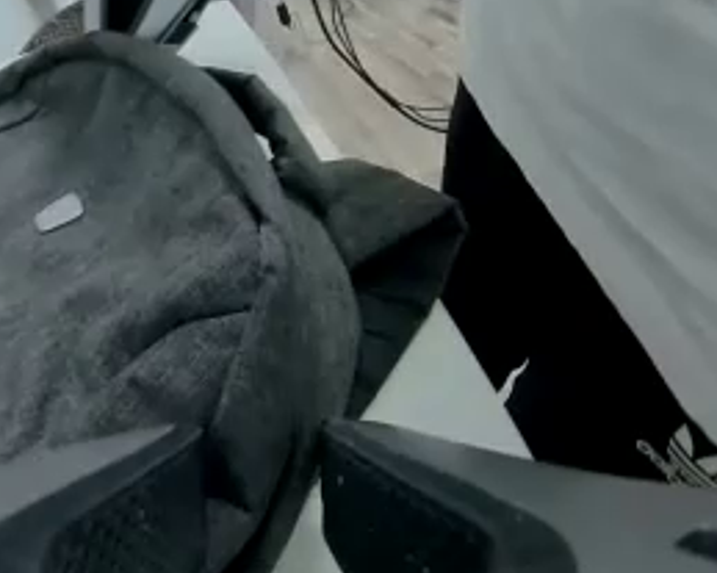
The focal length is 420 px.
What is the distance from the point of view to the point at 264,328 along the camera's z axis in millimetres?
117

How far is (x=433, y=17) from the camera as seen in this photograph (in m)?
2.218

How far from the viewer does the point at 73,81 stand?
181 mm

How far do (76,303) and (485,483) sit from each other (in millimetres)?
138

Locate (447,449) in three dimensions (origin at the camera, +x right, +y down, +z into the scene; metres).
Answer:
(0.020, 0.035, 0.091)

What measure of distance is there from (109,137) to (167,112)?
0.035 metres

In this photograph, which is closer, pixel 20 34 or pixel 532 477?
pixel 532 477

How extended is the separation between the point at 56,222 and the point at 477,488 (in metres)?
0.180

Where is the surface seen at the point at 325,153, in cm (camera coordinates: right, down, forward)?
(-1.8, -7.6, 23.2)

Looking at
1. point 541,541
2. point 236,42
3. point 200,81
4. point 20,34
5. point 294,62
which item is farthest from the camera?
point 294,62

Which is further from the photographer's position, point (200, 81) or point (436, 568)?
point (200, 81)

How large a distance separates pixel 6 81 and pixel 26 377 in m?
0.202

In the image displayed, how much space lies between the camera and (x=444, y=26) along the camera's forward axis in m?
2.151

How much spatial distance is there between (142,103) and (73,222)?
6.7cm

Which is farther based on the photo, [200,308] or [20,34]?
[20,34]

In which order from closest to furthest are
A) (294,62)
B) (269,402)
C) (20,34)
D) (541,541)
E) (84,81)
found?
1. (541,541)
2. (269,402)
3. (84,81)
4. (20,34)
5. (294,62)

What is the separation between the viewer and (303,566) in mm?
121

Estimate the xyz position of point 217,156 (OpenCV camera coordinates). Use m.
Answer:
(-0.049, -0.046, 0.137)

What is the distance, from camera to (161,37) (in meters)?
0.203

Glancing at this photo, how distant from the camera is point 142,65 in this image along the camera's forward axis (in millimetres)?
166

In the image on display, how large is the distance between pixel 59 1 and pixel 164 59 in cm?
218.4

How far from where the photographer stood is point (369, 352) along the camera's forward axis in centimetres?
15.8

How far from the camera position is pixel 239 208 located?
13.3 centimetres
